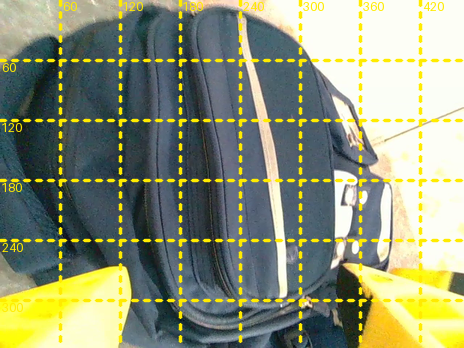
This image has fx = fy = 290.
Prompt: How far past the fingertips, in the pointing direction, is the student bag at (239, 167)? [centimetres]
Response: About 10.2 cm

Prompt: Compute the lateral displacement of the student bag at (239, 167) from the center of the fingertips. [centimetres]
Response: 0.5 cm to the right

